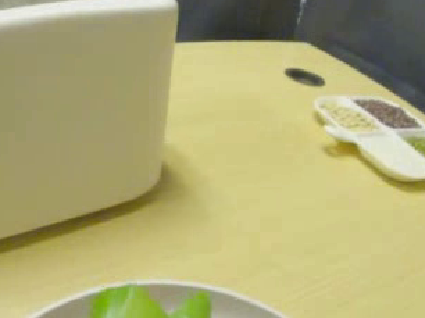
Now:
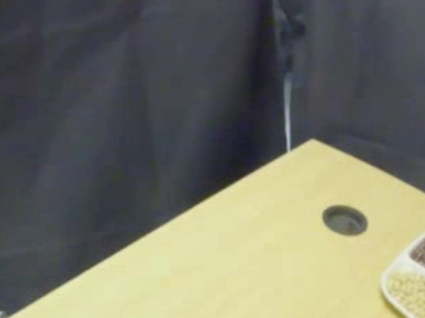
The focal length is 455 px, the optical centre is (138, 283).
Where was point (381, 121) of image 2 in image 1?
[371, 41]
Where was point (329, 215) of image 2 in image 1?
[293, 72]
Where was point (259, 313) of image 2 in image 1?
[197, 100]
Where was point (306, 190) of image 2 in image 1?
[280, 58]
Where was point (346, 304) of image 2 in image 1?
[277, 113]
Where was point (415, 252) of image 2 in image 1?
[358, 100]
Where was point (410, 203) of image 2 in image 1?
[372, 89]
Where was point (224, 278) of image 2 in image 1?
[179, 81]
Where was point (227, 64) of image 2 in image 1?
out of view
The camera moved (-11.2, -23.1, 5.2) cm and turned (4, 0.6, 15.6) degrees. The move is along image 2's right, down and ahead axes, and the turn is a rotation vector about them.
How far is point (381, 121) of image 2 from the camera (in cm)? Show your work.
Same point in image 1: (371, 41)
Lens distortion: too large to triangulate
Depth by eye ≈ 57.2 cm
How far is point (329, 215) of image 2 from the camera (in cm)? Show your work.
Same point in image 1: (293, 72)
Lens distortion: too large to triangulate
Depth by eye ≈ 49.2 cm
